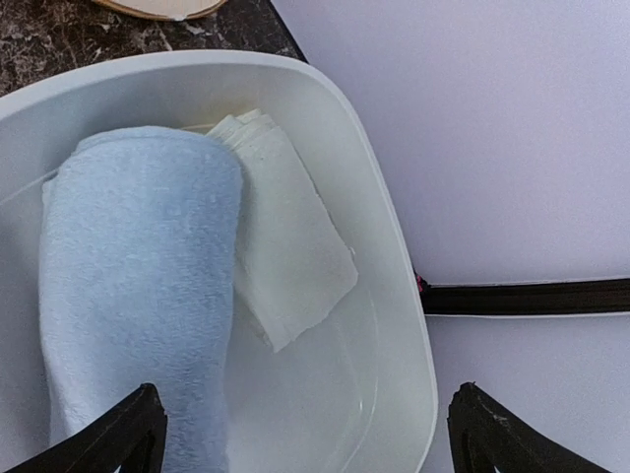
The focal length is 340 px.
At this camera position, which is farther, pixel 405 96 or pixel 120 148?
pixel 405 96

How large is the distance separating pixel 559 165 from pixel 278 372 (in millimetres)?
326

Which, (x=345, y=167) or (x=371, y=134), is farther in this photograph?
(x=371, y=134)

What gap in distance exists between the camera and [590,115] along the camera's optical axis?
8.61 inches

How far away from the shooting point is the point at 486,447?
70 millimetres

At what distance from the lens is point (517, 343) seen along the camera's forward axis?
351 mm

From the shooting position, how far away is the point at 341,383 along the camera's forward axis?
29.2cm

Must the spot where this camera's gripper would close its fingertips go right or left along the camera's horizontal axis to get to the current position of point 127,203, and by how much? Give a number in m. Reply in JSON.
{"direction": "left", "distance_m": 0.076}

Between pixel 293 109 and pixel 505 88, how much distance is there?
206 millimetres

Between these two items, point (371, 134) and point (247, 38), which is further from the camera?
point (371, 134)

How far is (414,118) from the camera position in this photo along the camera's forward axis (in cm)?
32.2

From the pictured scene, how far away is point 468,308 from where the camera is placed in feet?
1.395

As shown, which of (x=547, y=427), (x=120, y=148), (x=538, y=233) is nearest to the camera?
(x=120, y=148)

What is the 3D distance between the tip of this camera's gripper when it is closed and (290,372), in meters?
0.168

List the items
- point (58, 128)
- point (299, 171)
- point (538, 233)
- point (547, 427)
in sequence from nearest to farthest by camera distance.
point (58, 128) → point (299, 171) → point (547, 427) → point (538, 233)

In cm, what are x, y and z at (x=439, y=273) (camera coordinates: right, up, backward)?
(18.8, -5.1, -44.7)

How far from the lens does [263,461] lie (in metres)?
0.223

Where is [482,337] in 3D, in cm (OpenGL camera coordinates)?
(23.2, -13.1, -38.7)

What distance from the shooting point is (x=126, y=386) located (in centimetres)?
11.7

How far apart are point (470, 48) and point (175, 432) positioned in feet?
1.142

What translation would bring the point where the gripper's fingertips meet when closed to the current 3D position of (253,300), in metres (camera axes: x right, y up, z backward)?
(-0.030, 0.016, -0.095)

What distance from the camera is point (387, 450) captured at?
0.268m

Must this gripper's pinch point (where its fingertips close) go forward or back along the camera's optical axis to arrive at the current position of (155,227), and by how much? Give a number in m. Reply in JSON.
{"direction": "forward", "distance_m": 0.039}

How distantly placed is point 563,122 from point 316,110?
9.35 inches

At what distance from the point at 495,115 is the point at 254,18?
24.5cm

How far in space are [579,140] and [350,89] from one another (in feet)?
0.796

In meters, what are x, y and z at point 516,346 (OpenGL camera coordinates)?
(0.261, -0.135, -0.348)
